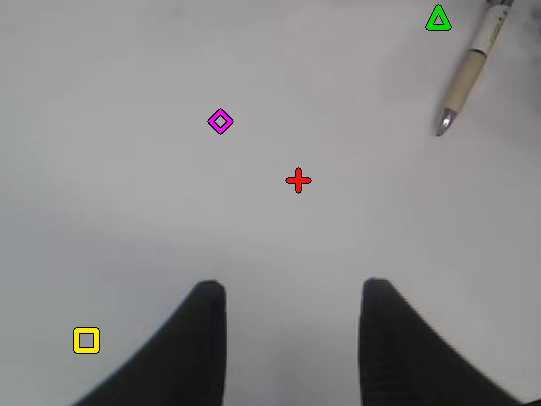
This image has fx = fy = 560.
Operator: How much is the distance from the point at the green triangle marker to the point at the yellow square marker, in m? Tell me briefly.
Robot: Just about 0.271 m.
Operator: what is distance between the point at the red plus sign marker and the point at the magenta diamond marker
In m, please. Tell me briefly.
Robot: Somewhere around 0.055 m.
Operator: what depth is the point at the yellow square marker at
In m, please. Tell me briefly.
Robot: 0.302 m or so.
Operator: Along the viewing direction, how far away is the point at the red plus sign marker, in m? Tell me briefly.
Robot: Approximately 0.319 m.
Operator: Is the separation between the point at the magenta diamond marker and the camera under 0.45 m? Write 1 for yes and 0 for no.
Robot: 1
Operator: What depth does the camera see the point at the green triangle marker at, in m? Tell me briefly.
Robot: Approximately 0.334 m.
